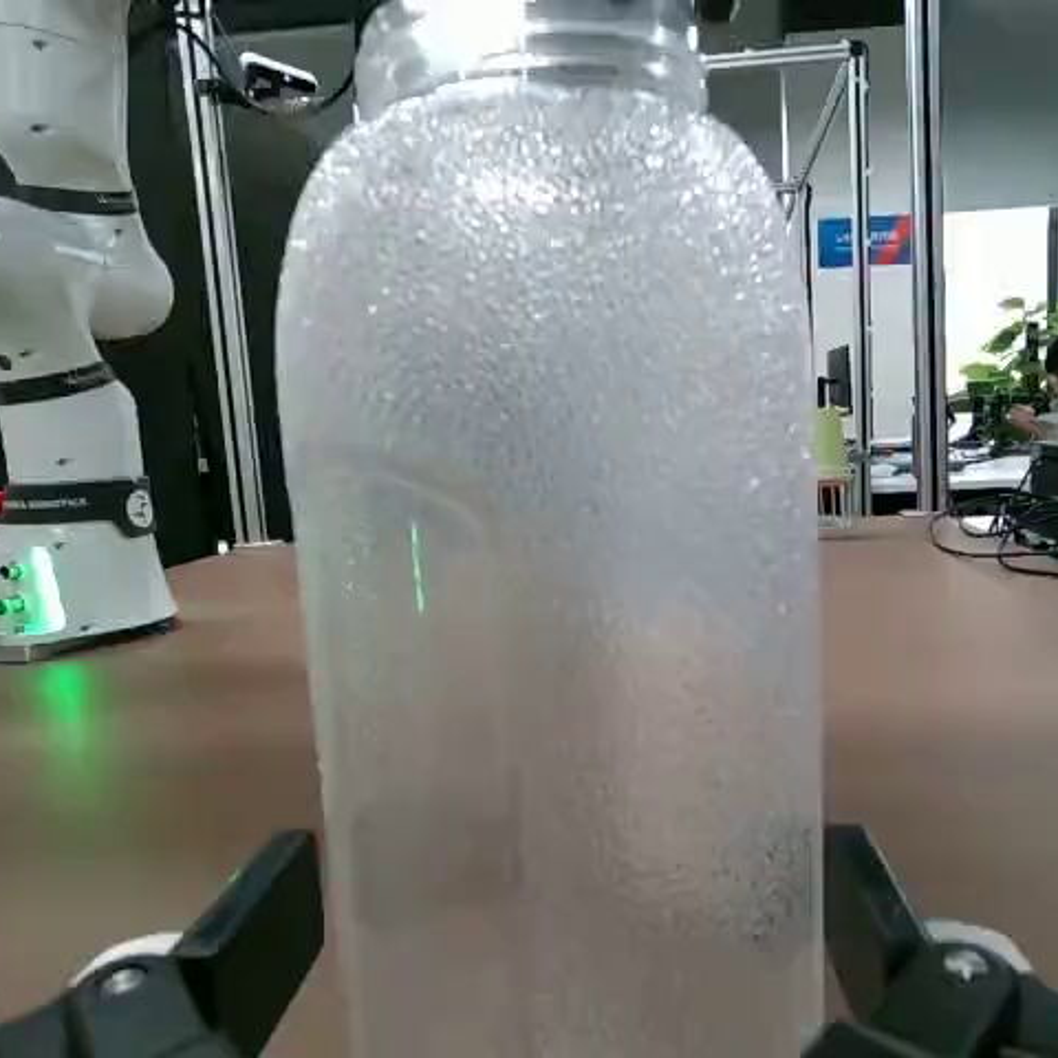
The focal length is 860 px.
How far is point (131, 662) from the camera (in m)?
0.717
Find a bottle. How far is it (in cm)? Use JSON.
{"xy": [543, 351], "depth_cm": 11.3}
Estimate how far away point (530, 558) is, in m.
0.117
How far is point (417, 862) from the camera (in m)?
0.128
